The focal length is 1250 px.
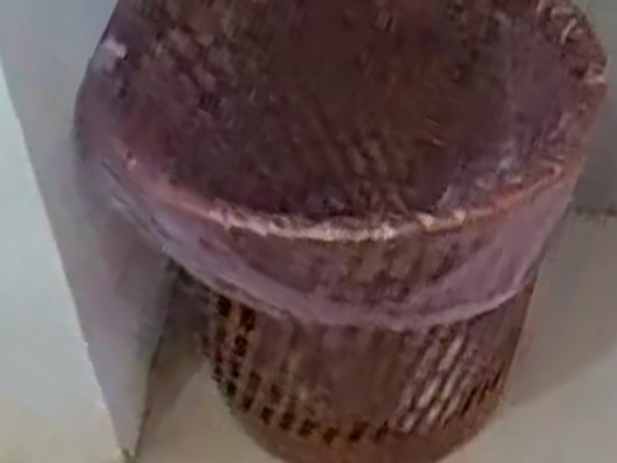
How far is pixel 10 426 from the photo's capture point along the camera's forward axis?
0.761 meters

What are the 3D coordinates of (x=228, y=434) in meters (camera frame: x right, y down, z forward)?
(-0.052, 0.134, 0.830)

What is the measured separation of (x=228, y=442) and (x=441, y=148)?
9.58 inches

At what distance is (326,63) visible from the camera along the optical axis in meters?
0.833

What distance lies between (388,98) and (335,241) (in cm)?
26.0

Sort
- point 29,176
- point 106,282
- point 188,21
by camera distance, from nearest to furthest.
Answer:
1. point 29,176
2. point 106,282
3. point 188,21

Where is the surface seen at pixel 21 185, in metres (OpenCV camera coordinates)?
(-0.138, -0.022, 0.625)

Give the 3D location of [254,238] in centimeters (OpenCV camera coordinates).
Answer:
(-2.6, 0.4, 61.1)

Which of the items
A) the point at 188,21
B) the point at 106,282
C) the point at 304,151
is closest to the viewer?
the point at 106,282

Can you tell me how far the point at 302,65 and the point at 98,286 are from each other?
22.4cm

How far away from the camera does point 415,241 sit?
1.947 ft

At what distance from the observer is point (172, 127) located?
2.720 feet

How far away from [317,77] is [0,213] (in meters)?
0.272

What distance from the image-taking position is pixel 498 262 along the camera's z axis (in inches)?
24.41

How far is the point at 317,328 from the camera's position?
0.676m

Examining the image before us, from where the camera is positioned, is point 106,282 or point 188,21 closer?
point 106,282

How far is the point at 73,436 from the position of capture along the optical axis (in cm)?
76.9

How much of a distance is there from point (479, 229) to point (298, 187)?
1.106ft

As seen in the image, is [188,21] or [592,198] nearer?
[188,21]

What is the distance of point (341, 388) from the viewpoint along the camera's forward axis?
29.11 inches

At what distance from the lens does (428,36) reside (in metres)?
0.778

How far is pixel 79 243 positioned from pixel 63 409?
0.127m
